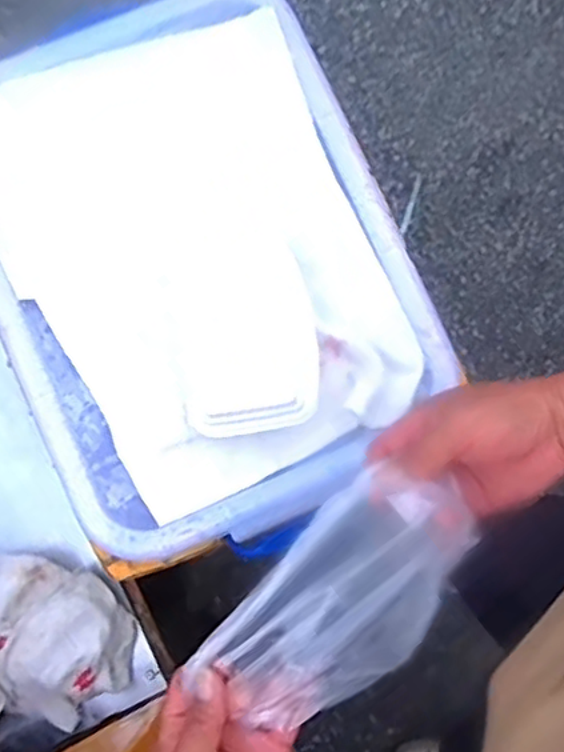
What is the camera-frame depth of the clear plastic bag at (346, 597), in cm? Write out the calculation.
Opposite edges: (451, 485), (247, 722)
Actual span across the line of sight: about 19.6 cm
Span in pixels = sqrt((451 - 247)^2 + (722 - 485)^2) = 313 px
Focal length: about 750 px
Depth = focal length * actual span / span in pixels = 750 * 19.6 / 313 = 47.0 cm
